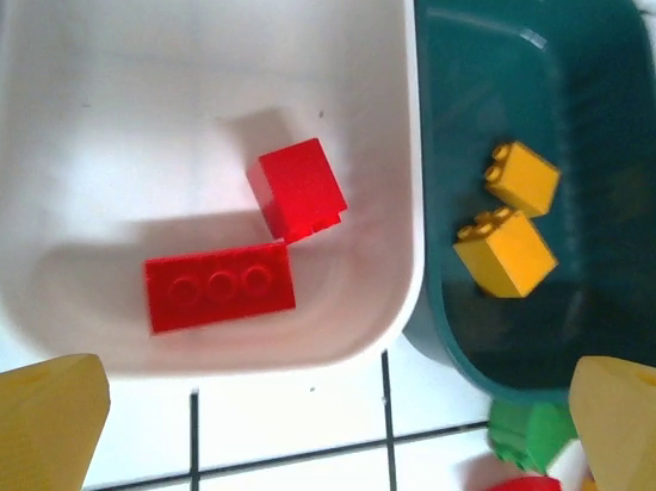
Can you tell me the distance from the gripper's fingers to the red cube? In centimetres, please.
13.5
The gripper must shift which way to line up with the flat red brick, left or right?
left
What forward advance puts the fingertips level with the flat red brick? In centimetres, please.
10.3
